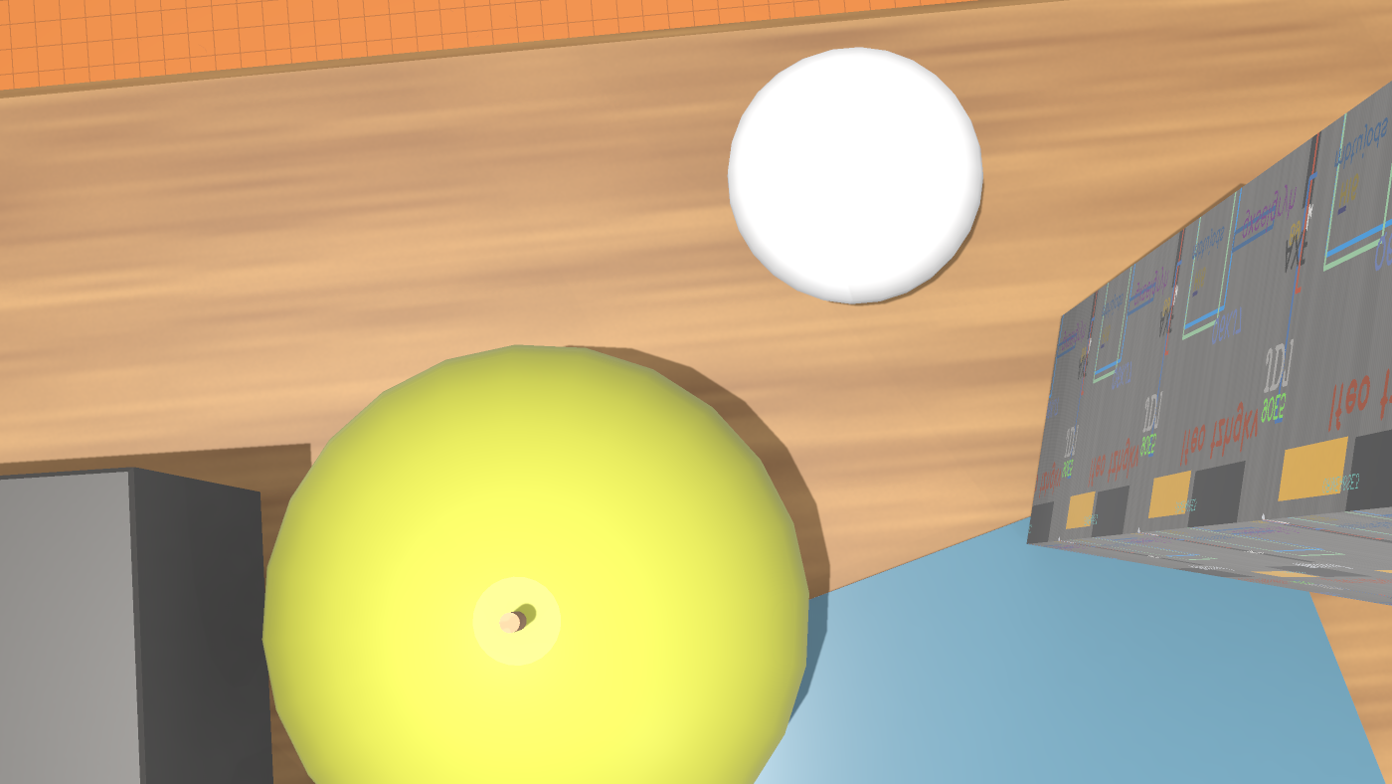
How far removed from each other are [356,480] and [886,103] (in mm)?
96

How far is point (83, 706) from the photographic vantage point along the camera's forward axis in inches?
9.92

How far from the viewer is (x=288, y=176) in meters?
0.337

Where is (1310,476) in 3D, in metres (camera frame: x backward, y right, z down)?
(-0.179, 0.054, 0.007)

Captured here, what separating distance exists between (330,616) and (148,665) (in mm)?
24

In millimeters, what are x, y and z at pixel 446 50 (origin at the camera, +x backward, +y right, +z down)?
(-341, -42, -58)

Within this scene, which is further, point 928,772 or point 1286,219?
point 928,772

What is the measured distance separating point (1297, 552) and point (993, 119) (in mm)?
125

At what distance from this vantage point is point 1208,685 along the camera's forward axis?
32.8cm

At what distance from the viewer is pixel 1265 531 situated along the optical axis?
207 millimetres

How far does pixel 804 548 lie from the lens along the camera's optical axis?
13.05 inches

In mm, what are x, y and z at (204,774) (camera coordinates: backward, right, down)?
(-281, -68, 53)

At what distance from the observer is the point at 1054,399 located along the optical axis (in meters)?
0.325

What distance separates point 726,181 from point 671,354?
1.20 inches

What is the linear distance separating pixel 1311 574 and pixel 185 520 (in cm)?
15.4

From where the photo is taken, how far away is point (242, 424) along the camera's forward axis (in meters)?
0.333

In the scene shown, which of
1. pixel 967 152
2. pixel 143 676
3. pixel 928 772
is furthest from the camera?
pixel 928 772

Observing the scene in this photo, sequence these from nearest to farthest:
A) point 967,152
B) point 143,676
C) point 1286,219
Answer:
point 1286,219 → point 143,676 → point 967,152

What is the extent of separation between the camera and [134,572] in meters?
0.254

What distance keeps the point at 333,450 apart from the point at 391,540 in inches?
0.91

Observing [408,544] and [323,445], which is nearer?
[408,544]

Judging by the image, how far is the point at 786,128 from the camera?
302 mm
